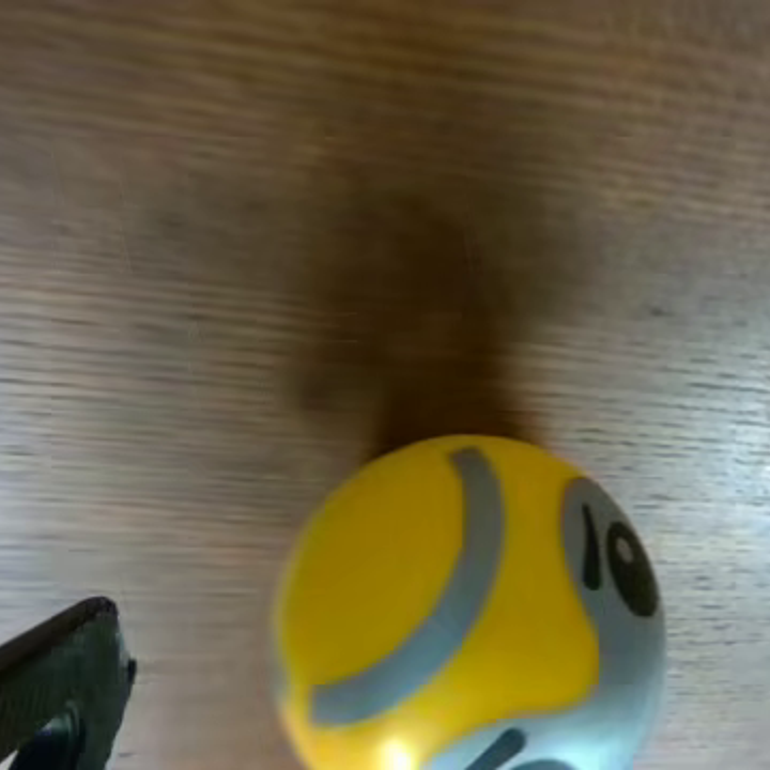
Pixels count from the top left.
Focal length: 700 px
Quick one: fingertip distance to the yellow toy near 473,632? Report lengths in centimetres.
1.8 centimetres.
